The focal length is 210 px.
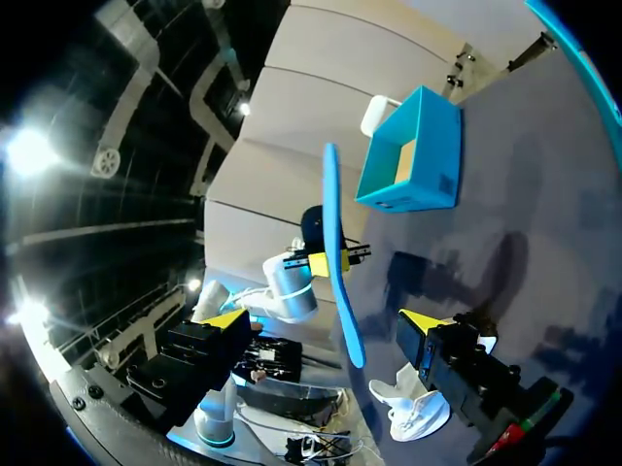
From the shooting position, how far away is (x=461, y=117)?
396mm

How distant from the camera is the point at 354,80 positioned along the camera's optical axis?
4.935ft

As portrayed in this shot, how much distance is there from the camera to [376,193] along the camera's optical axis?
54.0 centimetres

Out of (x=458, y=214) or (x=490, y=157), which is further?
(x=458, y=214)

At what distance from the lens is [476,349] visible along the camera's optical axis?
5.2 cm

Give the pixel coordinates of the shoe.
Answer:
[418,408]

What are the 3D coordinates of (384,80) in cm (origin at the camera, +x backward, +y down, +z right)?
(-146.2, -152.5, 57.3)

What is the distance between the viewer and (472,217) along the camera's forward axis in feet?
1.120

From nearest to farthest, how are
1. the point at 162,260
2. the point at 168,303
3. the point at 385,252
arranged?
the point at 385,252 < the point at 162,260 < the point at 168,303

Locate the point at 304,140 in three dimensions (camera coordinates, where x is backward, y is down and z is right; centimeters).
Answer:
(-179.8, -94.9, -19.1)

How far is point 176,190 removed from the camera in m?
3.841

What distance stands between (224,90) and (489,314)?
590.7cm

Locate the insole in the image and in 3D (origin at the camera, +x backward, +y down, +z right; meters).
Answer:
(333, 233), at (-0.180, -0.005, 0.008)

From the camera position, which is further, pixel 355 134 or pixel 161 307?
pixel 161 307

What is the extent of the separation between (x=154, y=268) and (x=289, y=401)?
421.2 cm

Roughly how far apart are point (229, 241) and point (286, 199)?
2.149ft

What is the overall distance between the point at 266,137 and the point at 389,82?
4.360ft

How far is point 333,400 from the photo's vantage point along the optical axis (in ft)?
6.876

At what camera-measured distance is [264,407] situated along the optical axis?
210.4 cm
